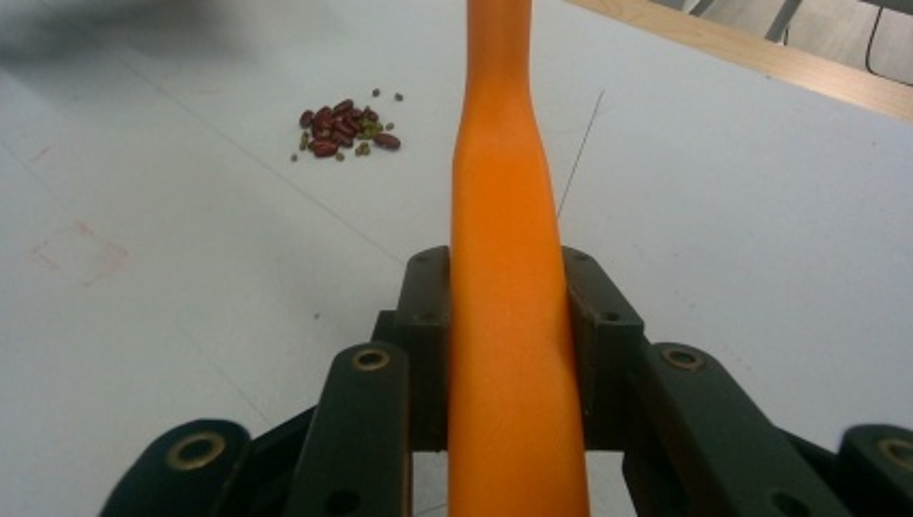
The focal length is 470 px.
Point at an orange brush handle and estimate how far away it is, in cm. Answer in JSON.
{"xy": [517, 466], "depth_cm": 7.2}
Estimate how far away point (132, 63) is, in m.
0.337
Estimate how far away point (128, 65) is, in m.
0.336
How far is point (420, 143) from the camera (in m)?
0.290
